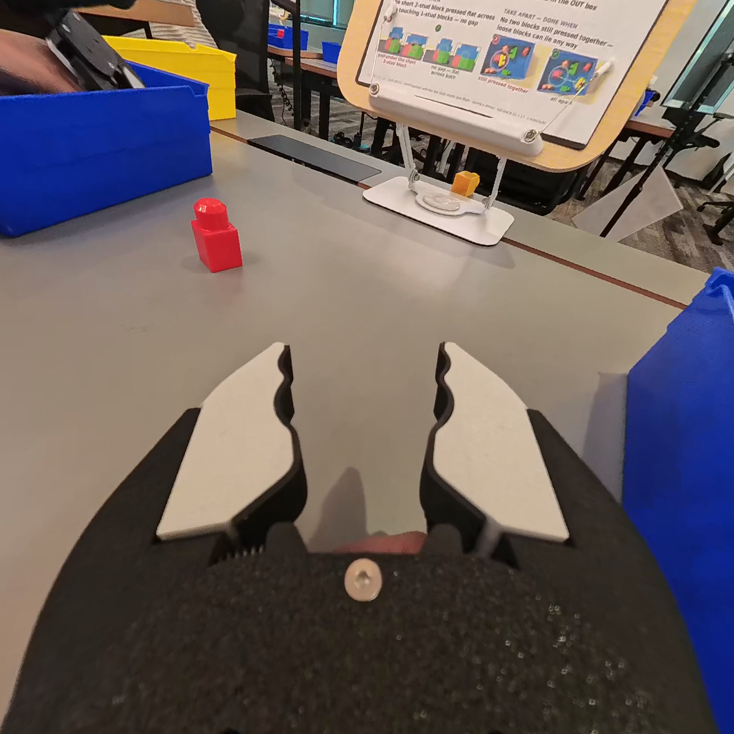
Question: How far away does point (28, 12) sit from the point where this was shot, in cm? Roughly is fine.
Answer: 29 cm, roughly.

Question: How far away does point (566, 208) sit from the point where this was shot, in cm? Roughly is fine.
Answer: 301 cm, roughly.

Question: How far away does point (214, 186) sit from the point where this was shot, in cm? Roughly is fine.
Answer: 43 cm, roughly.

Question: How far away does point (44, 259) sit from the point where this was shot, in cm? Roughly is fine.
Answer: 28 cm, roughly.

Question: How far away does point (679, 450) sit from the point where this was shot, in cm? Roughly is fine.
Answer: 17 cm, roughly.

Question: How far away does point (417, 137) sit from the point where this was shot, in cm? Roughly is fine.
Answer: 278 cm, roughly.

